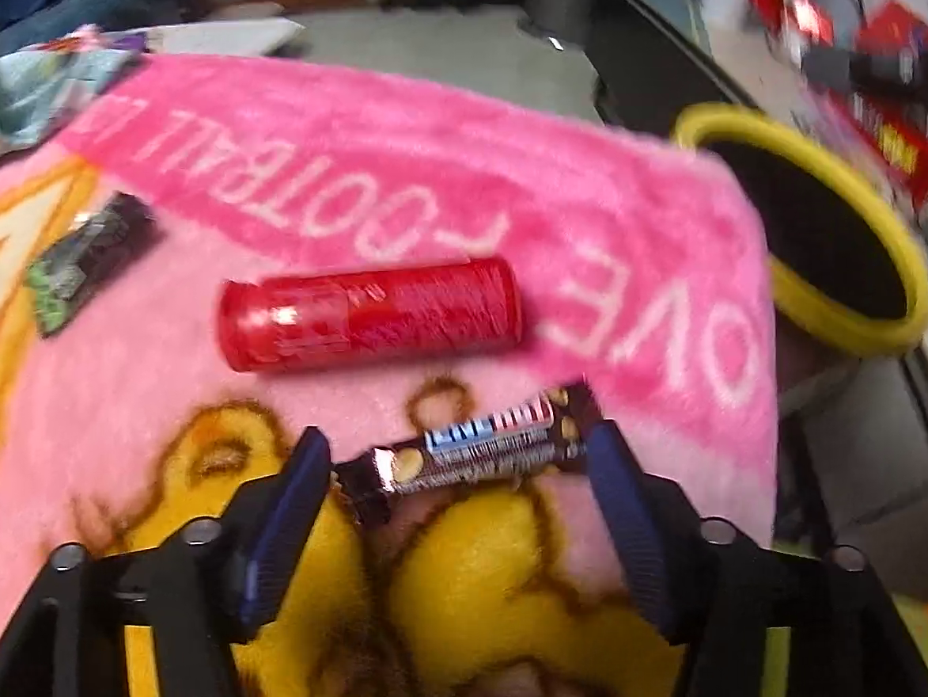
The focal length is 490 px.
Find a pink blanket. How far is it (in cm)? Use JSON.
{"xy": [374, 172], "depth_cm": 22.5}
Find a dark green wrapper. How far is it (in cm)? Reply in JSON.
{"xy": [86, 266], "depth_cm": 16.8}
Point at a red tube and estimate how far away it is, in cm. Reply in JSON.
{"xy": [365, 314], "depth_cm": 14.2}
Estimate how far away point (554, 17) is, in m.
1.554
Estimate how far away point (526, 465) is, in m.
0.137
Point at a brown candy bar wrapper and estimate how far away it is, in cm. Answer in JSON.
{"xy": [477, 448], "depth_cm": 13.4}
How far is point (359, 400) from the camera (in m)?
0.154
